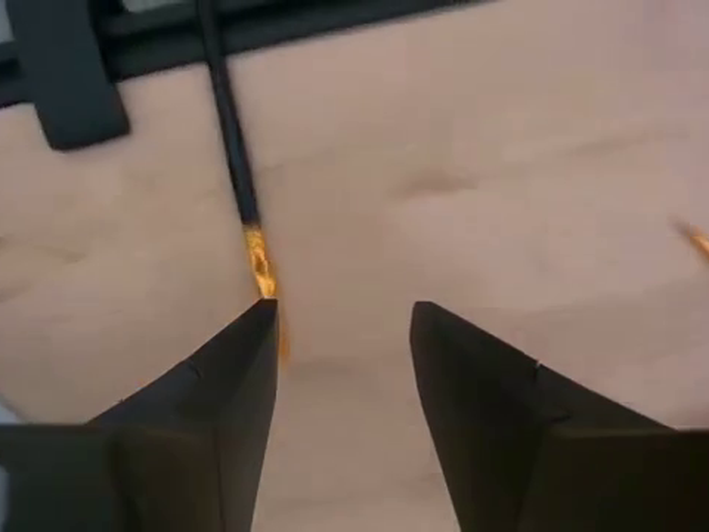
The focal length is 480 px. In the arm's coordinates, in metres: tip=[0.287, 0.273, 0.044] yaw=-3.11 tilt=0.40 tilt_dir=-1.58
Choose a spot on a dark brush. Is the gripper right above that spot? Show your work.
Dark brush: at (235, 164)
Spot straight below the gripper: (336, 329)
Error right in the image ≈ -0.033 m
Error up in the image ≈ 0.054 m
Image right, in the arm's axes = (cos(yaw), sin(yaw)) = (cos(-3.11), sin(-3.11)) = (-1.000, -0.032)
Image up, in the arm's axes = (-sin(yaw), cos(yaw)) = (0.032, -1.000)
Move = error right × image right + error up × image up = -0.033 × (-1.000, -0.032) + 0.054 × (0.032, -1.000) = (0.035, -0.053) m
New position = tip + move = (0.287, 0.273) + (0.035, -0.053) = (0.322, 0.220) m
Distance to move = √(0.035² + (-0.053)²) = 0.064 m
Lined up (within 0.02 m)? 0.064 ≥ 0.02, so no
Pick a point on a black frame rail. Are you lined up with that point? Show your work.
Black frame rail: at (158, 50)
Spot straight below the gripper: (336, 329)
Error right in the image ≈ -0.059 m
Error up in the image ≈ 0.091 m
Image right, in the arm's axes = (cos(yaw), sin(yaw)) = (cos(-3.11), sin(-3.11)) = (-1.000, -0.032)
Image up, in the arm's axes = (-sin(yaw), cos(yaw)) = (0.032, -1.000)
Move = error right × image right + error up × image up = -0.059 × (-1.000, -0.032) + 0.091 × (0.032, -1.000) = (0.062, -0.089) m
New position = tip + move = (0.287, 0.273) + (0.062, -0.089) = (0.349, 0.184) m
Distance to move = √(0.062² + (-0.089)²) = 0.108 m
Lined up (within 0.02 m)? 0.108 ≥ 0.02, so no
